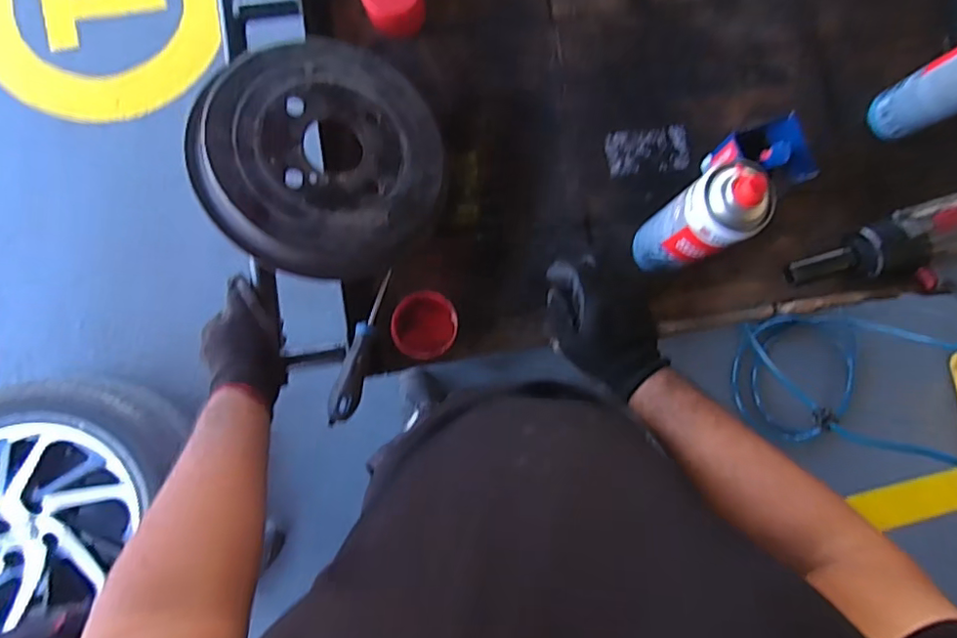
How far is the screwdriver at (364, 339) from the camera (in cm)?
56.3
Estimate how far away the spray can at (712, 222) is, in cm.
53.3
